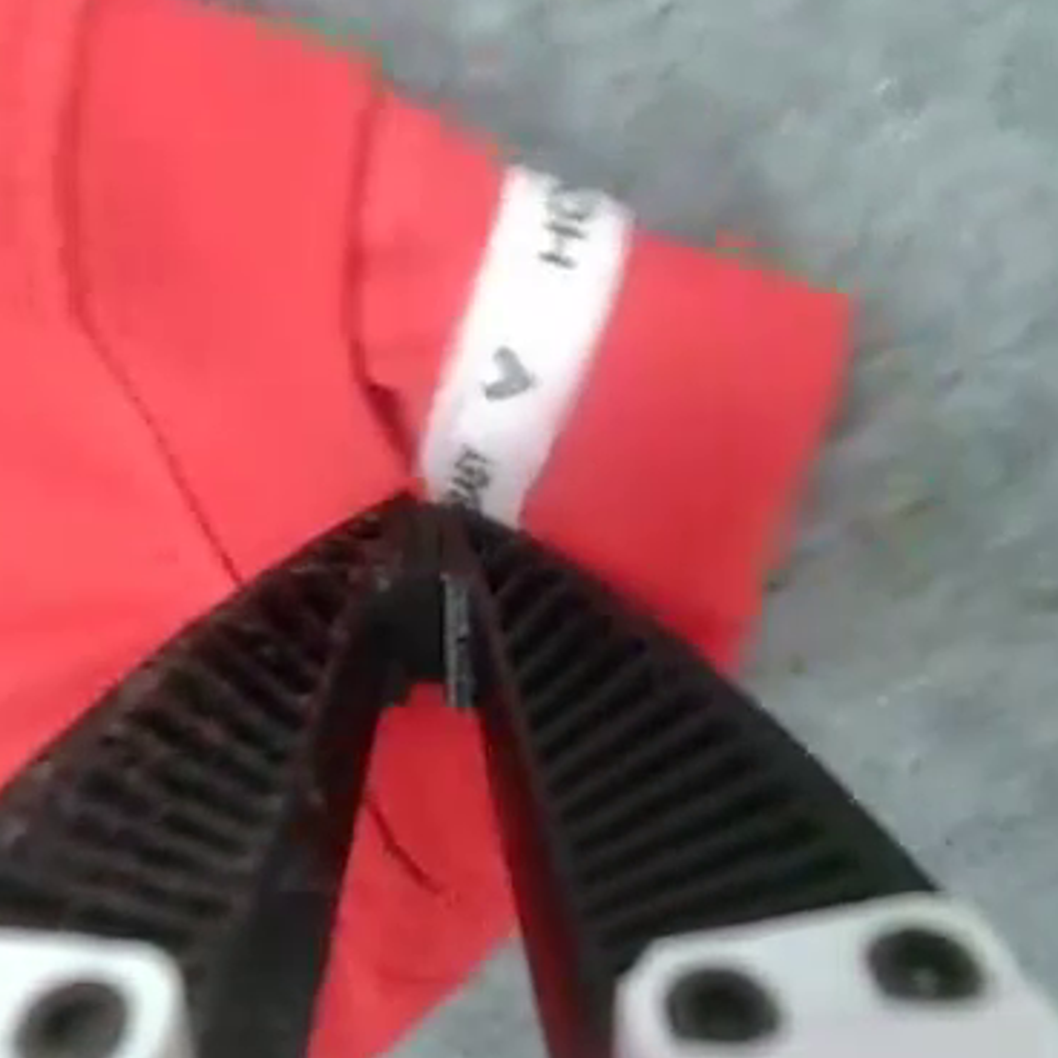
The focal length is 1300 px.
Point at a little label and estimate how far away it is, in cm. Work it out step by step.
Location: (524, 346)
Opposite edges: (461, 328), (584, 368)
Apparent size = sqrt((584 - 461)**2 + (368 - 328)**2) = 129 px
Real size ~ 1.2 cm
Distance = focal length * real size / apparent size = 1300 * 1.2 / 129 = 12.1 cm
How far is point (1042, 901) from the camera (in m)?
0.143
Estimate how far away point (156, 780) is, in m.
0.091
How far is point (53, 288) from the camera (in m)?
0.115
